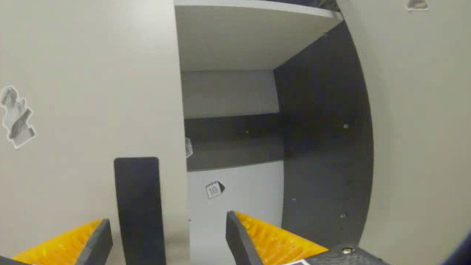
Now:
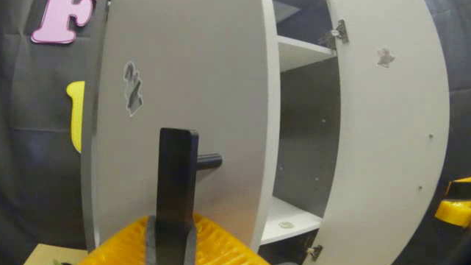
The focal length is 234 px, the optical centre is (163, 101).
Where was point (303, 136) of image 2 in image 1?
[317, 150]
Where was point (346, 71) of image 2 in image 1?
[361, 35]
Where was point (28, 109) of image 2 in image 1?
hidden
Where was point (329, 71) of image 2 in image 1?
[337, 44]
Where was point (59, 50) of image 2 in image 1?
hidden
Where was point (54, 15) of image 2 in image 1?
hidden
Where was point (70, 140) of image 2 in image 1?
hidden
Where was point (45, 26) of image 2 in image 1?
hidden
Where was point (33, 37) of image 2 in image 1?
hidden
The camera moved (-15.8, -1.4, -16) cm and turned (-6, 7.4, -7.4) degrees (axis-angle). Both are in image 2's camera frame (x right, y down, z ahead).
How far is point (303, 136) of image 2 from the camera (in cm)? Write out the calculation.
In image 1: (317, 150)
Lens distortion: too large to triangulate
Depth ≈ 54.4 cm
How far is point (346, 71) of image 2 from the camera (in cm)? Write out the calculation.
In image 1: (361, 35)
Lens distortion: too large to triangulate
Depth ≈ 40.1 cm
